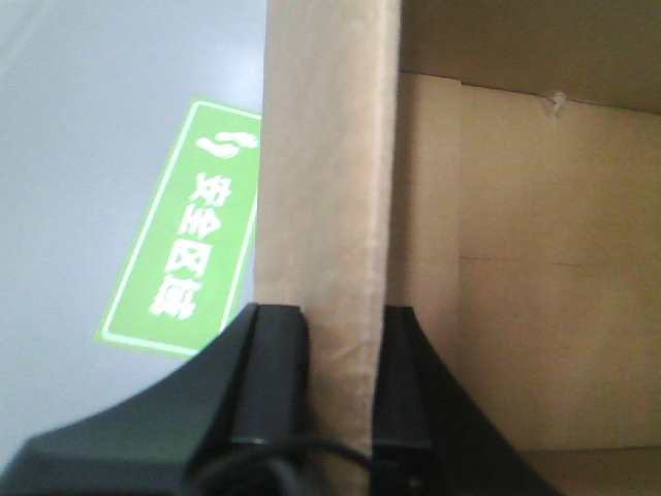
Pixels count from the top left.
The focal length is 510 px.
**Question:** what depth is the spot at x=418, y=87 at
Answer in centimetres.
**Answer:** 35.8 cm.

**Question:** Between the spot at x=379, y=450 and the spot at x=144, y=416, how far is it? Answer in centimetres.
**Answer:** 3.4 cm.

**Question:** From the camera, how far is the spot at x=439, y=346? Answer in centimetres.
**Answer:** 33.9 cm.

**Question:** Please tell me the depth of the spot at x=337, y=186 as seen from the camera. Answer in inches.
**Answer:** 4.2 in.

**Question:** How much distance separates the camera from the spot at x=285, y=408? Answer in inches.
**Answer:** 3.2 in.

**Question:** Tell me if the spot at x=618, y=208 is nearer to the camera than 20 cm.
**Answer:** No.

